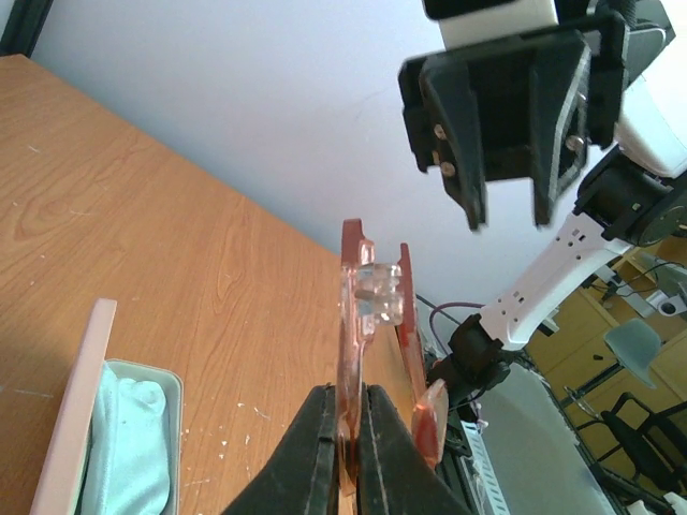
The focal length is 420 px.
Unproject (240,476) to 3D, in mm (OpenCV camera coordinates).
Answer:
(-81, 178, 342)

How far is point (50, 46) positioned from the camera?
25.27 inches

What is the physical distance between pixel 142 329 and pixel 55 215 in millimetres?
154

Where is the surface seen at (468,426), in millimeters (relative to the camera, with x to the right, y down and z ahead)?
(200, 260, 649)

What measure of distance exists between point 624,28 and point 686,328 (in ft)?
12.641

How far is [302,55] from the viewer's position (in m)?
0.678

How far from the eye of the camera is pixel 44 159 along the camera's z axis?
46.8cm

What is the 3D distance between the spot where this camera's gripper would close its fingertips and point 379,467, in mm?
36

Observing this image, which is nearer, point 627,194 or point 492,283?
point 627,194

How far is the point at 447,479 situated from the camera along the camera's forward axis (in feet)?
1.689

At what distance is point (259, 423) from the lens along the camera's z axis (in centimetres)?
39.4

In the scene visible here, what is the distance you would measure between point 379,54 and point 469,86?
571mm

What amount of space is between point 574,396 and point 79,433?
3.671m

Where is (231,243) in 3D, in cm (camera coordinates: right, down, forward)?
(-15.3, -2.3, 59.5)

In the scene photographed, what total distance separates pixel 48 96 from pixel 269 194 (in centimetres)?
36.2

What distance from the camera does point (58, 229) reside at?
0.409 m

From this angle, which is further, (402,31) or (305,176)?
(305,176)

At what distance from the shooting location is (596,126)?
20.4 cm

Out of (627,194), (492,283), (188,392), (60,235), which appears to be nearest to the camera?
(188,392)

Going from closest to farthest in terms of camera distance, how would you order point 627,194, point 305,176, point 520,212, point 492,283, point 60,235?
1. point 60,235
2. point 627,194
3. point 305,176
4. point 520,212
5. point 492,283

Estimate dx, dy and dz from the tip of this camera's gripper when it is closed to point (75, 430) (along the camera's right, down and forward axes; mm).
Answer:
(-135, 52, 116)

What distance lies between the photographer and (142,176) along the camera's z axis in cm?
57.2

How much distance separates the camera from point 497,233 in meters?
0.883

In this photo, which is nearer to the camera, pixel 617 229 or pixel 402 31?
pixel 617 229

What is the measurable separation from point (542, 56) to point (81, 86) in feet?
2.413

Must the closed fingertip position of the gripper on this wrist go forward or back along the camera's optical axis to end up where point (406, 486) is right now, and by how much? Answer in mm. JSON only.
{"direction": "back", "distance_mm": 40}

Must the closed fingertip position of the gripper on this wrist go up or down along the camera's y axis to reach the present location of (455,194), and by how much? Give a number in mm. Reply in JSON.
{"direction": "up", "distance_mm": 65}
